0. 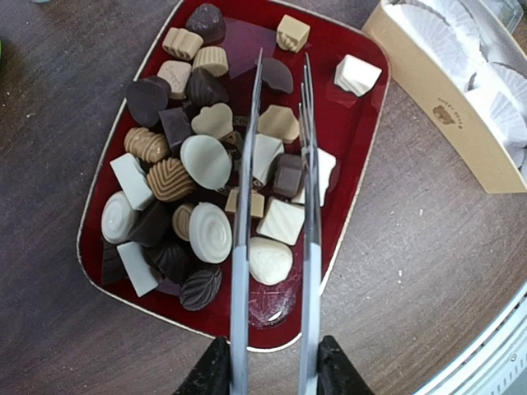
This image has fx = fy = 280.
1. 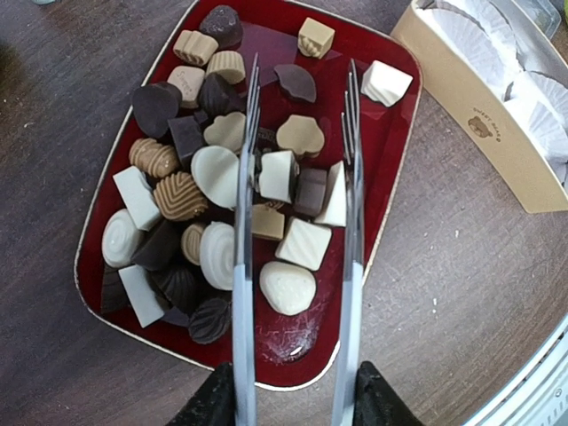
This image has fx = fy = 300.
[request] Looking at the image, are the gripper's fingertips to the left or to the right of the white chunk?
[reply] Right.
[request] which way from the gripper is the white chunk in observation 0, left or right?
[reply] Right.
